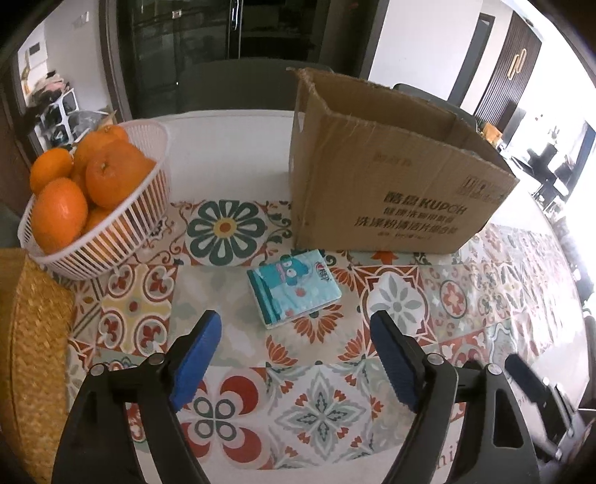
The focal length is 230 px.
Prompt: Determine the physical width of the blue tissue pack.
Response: 7.1cm

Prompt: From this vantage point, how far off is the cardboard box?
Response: 15.5cm

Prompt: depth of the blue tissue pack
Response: 19.5cm

